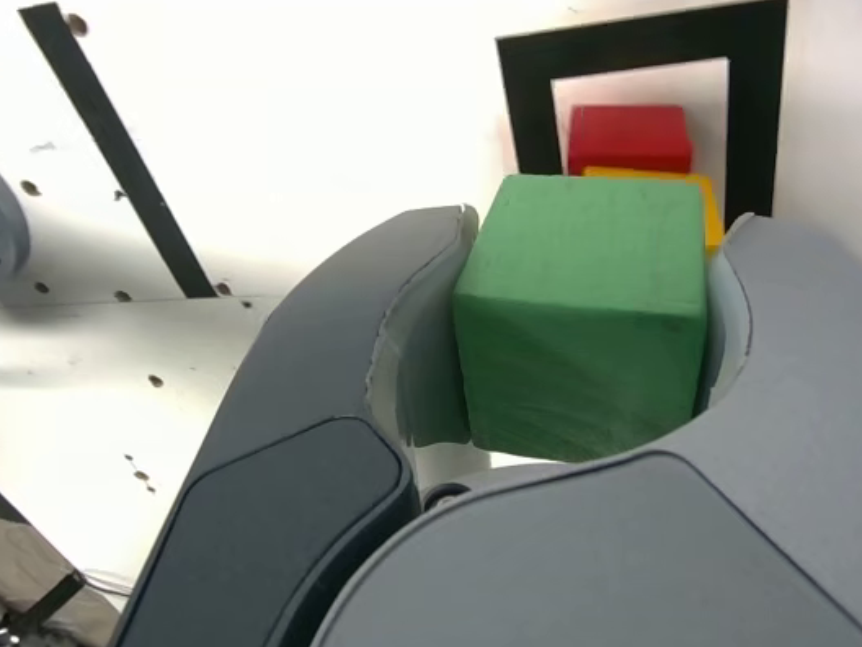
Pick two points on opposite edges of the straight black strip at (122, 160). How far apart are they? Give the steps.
True span: about 14.8 cm
Opposite edges: (36, 5), (198, 296)
Apparent span = sqrt((198 - 36)^2 + (296 - 5)^2) = 333 px
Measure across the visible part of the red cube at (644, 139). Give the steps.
True span: about 3.9 cm
Opposite edges: (570, 139), (688, 139)
Apparent span = 688 - 570 = 118 px
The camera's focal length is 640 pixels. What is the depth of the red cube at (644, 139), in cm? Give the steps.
Depth = focal length * true span / apparent span = 640 * 3.9 / 118 = 21.2 cm
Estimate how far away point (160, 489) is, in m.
0.466
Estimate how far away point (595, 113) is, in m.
0.233
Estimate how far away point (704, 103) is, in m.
0.231
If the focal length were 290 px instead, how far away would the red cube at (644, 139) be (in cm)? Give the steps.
Depth = focal length * true span / apparent span = 290 * 3.9 / 118 = 9.6 cm
